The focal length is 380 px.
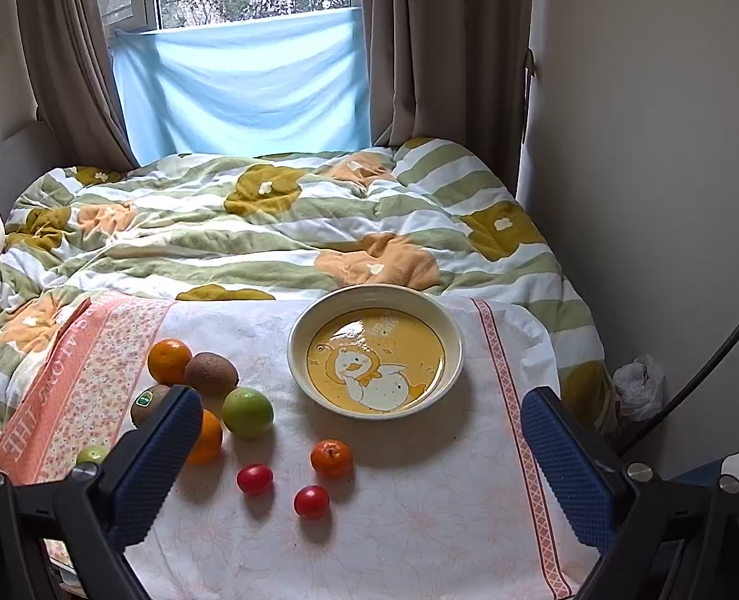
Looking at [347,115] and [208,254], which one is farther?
[347,115]

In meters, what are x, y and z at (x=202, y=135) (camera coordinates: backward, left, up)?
(-1.444, 0.740, 0.724)

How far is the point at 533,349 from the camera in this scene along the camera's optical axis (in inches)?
16.87

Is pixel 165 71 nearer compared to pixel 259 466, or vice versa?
pixel 259 466

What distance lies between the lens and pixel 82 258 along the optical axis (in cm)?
90.1

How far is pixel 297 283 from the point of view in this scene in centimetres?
80.8

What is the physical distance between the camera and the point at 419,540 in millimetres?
286

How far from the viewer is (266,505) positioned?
0.31 metres

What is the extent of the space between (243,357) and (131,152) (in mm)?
1500

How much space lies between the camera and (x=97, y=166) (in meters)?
1.31

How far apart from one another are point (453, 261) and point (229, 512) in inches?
27.38

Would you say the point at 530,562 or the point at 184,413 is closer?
the point at 184,413

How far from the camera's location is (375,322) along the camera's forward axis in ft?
1.57

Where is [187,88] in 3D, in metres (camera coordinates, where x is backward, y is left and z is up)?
(-1.306, 0.784, 0.905)

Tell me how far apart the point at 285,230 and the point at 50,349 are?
65.6cm

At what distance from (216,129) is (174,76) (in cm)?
32.3

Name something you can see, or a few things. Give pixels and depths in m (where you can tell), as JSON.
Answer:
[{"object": "mandarin", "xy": [331, 456], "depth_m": 0.322}, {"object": "cream bowl", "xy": [300, 355], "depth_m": 0.424}, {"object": "wall", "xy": [667, 107]}]

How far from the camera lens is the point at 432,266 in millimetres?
830
